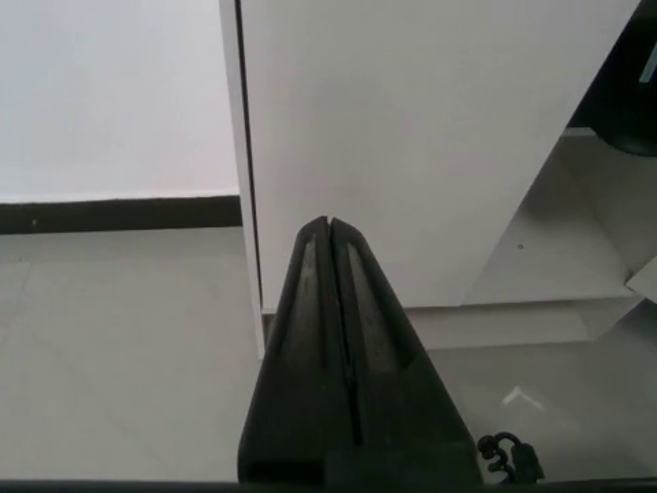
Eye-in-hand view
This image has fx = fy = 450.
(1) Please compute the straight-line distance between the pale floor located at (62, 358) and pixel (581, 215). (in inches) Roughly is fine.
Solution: Approx. 29 inches
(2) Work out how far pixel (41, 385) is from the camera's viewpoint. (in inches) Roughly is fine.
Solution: Approx. 22 inches
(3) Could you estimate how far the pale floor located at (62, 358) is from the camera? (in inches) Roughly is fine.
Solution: Approx. 23 inches
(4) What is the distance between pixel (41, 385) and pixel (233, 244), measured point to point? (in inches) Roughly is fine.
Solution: Approx. 13 inches
